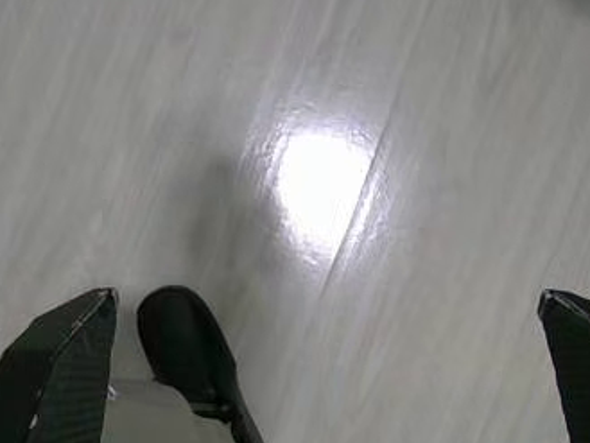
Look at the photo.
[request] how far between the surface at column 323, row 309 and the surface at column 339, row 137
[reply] 15.5 cm.
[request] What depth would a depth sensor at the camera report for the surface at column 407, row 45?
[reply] 65.3 cm.
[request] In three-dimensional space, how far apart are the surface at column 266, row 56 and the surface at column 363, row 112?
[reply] 10.0 cm.
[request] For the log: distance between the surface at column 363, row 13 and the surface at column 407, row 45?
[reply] 4.9 cm.
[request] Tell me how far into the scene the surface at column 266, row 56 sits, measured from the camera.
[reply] 65.2 cm.
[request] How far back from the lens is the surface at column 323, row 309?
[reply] 65.4 cm.
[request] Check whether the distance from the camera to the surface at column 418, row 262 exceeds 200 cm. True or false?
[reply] False.
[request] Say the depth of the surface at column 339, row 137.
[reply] 65.2 cm.
